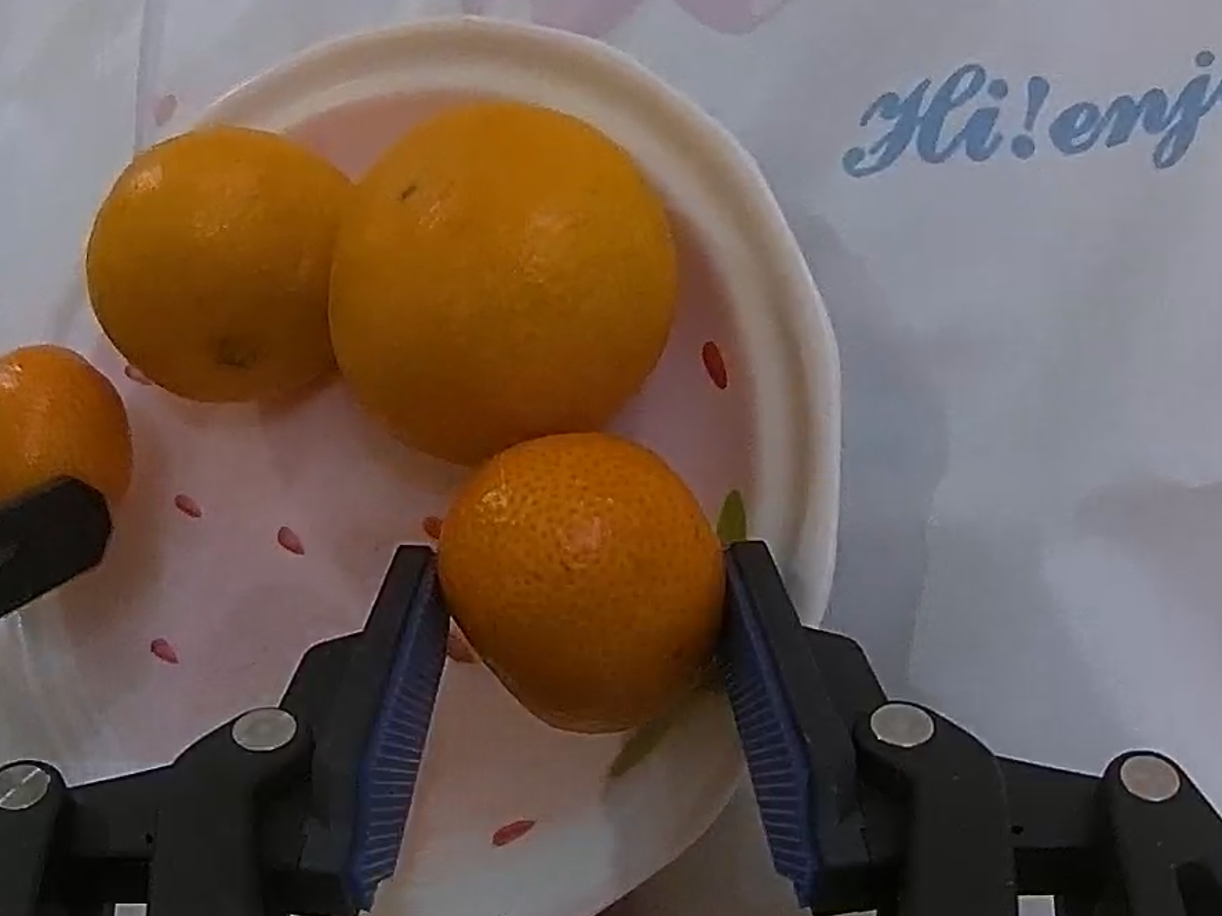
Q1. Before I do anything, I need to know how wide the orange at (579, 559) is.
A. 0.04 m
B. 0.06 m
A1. A. 0.04 m

